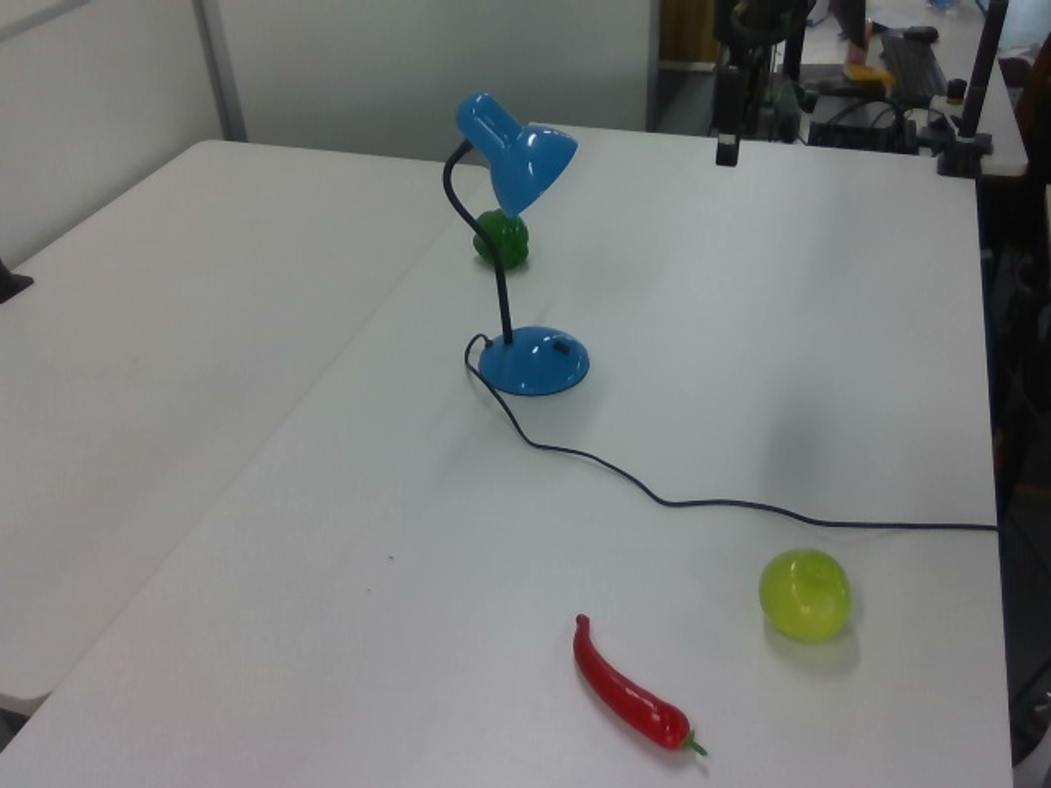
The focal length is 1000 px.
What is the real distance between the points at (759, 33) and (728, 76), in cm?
5.1
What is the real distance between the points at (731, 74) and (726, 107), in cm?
5.0
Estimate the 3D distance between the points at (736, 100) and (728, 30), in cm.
6.9
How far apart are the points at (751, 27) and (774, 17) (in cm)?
2.3
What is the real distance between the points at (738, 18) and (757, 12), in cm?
1.9
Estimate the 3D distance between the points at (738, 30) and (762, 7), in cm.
3.0
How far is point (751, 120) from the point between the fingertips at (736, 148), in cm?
4.6
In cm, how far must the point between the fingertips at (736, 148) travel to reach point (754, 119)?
4.8
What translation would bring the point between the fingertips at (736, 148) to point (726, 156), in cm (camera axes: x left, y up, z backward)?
2.0, -2.0, 4.7
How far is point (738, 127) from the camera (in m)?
0.969
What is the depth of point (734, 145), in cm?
100.3
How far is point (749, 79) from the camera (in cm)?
98.0
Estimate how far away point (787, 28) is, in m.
0.966
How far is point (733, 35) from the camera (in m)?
0.959
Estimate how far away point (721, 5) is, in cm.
95.8
